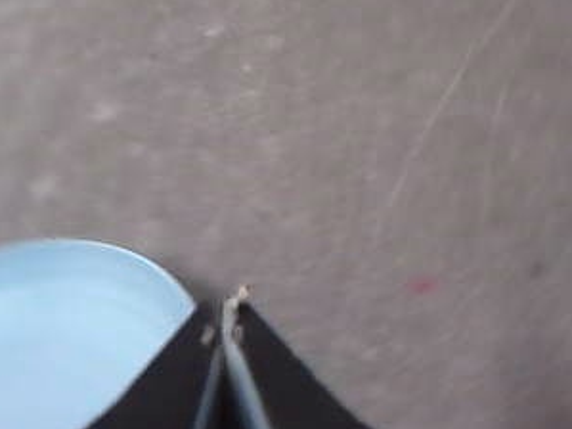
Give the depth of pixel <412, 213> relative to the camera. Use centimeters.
32.9 cm

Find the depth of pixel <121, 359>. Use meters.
0.312 m

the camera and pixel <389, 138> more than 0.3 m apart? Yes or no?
Yes

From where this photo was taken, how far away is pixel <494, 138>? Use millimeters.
347 mm

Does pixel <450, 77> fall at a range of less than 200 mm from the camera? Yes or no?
No

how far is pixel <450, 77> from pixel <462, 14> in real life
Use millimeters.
56 mm

